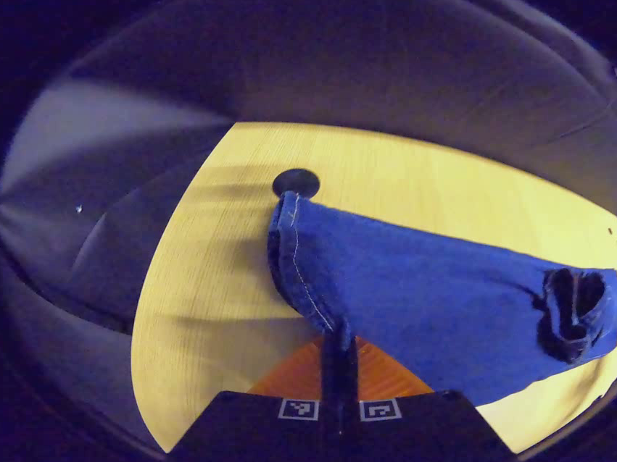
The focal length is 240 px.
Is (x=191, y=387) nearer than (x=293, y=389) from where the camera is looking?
No

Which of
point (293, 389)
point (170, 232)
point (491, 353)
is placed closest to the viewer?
point (293, 389)

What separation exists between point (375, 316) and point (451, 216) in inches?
6.52

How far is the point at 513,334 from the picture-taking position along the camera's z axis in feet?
0.511

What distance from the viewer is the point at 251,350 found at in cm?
18.7

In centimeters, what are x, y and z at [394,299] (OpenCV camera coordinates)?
(8.0, 7.4, 19.9)

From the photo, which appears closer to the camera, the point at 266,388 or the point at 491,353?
the point at 266,388

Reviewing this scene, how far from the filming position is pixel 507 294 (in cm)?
18.6

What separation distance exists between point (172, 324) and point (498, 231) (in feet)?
1.361

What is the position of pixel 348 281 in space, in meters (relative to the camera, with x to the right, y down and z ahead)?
(0.036, 0.053, 0.208)

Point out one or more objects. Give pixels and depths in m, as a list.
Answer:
- jeans (426, 296): 0.198 m
- round black disc (296, 182): 0.275 m

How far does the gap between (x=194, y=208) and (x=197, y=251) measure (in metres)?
0.068

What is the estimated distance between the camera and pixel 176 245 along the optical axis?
0.245 meters

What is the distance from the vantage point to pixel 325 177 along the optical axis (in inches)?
10.85

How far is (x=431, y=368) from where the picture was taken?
15.2 centimetres

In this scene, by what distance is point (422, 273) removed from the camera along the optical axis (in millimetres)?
212

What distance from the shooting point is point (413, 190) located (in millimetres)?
261
